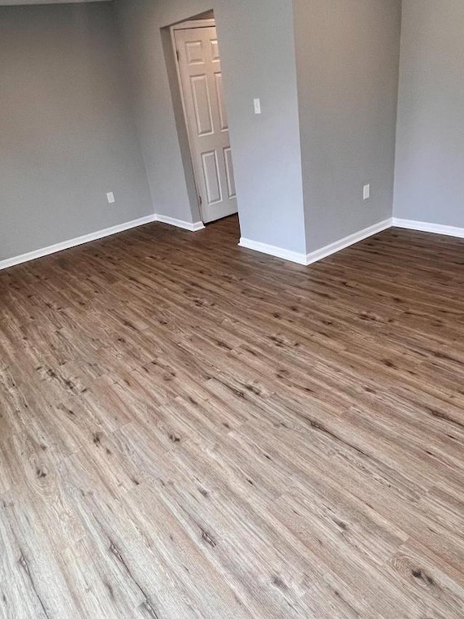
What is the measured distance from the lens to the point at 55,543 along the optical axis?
1.75 m

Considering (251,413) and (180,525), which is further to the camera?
(251,413)

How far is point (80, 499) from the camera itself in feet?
6.36

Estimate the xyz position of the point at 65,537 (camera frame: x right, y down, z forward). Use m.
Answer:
(-0.68, 0.93, 1.77)

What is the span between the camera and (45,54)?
185 inches

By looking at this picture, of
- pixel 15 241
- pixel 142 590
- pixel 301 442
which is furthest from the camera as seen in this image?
pixel 15 241

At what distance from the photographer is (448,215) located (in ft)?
13.5

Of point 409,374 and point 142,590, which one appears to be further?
point 409,374

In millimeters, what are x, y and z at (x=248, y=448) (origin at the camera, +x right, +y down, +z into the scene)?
(74, 664, 2108)

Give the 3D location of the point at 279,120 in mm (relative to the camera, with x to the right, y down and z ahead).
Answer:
(368, -1462, 3615)

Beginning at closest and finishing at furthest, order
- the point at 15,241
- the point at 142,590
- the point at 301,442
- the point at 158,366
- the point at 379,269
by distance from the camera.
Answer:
the point at 142,590, the point at 301,442, the point at 158,366, the point at 379,269, the point at 15,241

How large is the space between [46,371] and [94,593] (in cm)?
167

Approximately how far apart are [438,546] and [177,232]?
440 cm

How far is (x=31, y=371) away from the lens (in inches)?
116

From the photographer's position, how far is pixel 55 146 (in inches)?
195

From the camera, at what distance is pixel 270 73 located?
3.54 meters

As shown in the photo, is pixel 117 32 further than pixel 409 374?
Yes

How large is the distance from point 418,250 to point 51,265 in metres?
3.67

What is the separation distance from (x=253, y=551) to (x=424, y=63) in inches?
156

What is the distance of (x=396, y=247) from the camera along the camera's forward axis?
13.4ft

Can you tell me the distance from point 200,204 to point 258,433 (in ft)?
12.1

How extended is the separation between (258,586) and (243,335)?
173 cm

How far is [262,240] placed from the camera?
14.3ft
